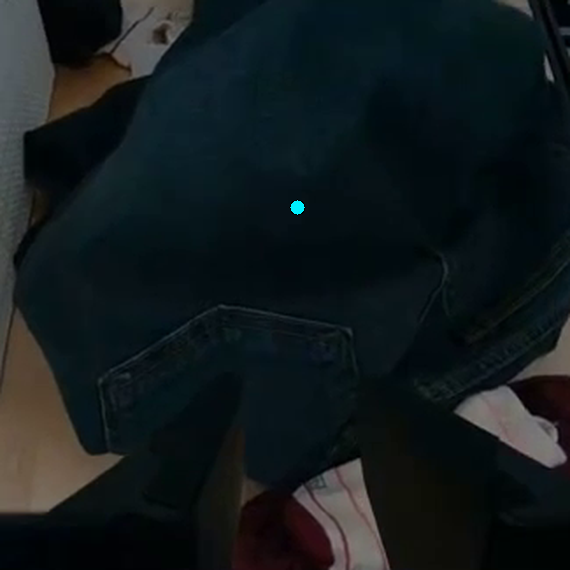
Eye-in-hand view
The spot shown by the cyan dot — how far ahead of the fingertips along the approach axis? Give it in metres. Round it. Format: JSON {"result_m": 0.16}
